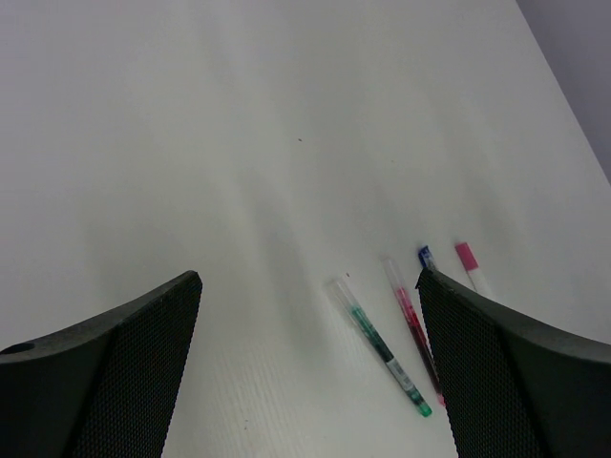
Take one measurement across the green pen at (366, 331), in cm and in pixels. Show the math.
Physical span ≈ 14.1 cm
Endpoints: (332, 282), (424, 416)
Span in pixels = √((424 - 332)² + (416 - 282)²) = 163 px
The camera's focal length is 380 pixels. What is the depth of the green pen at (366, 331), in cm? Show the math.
Depth = focal length · physical span / span in pixels = 380 · 14.1 / 163 = 32.9 cm
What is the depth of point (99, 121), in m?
0.286
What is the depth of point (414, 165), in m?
0.423
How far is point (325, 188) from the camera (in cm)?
35.8
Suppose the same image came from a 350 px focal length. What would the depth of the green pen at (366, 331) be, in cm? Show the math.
Depth = focal length · physical span / span in pixels = 350 · 14.1 / 163 = 30.3 cm
